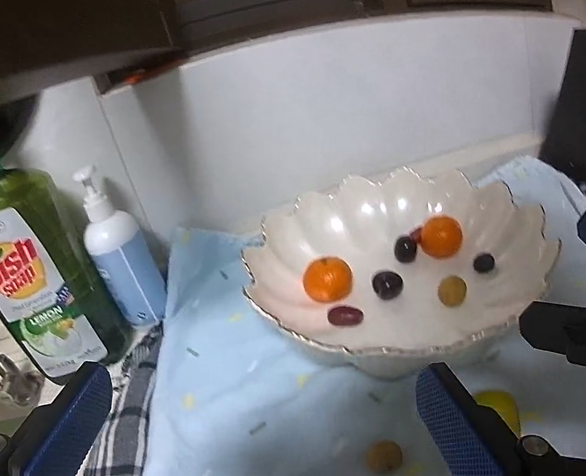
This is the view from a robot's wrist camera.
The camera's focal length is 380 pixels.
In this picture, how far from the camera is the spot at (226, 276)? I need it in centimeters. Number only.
43.2
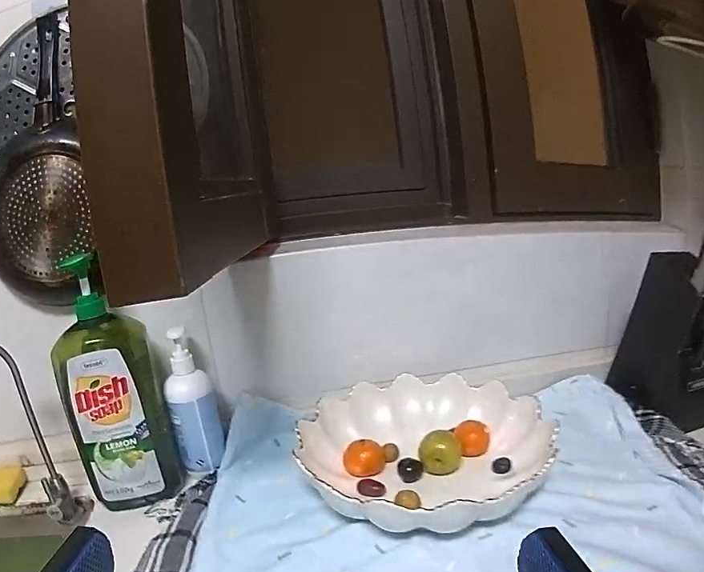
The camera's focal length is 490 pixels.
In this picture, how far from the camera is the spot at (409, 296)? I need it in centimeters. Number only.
63.4
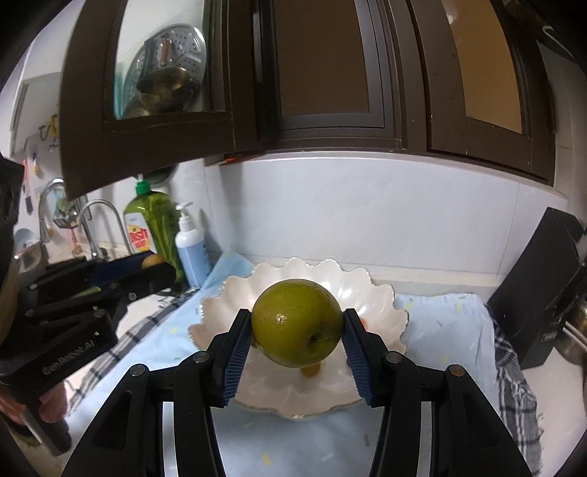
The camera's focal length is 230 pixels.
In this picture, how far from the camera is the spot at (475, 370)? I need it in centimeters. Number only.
21.4
